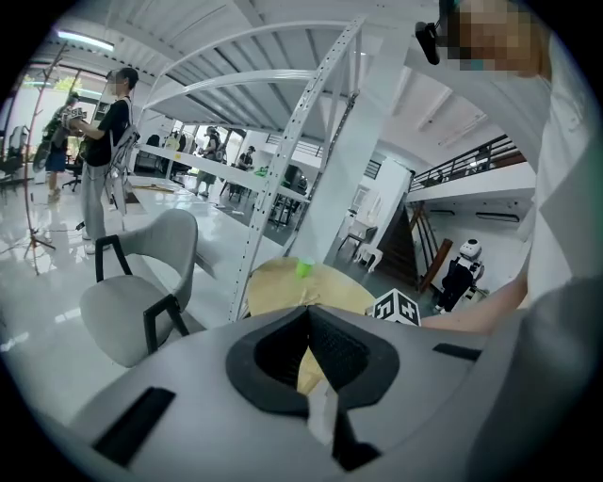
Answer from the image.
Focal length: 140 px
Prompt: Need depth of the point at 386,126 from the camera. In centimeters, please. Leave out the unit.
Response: 440

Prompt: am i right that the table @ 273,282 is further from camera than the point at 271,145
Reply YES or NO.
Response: NO.

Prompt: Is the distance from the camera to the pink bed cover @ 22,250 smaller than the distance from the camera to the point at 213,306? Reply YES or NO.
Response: Not found.

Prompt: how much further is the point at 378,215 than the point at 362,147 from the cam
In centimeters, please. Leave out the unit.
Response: 230

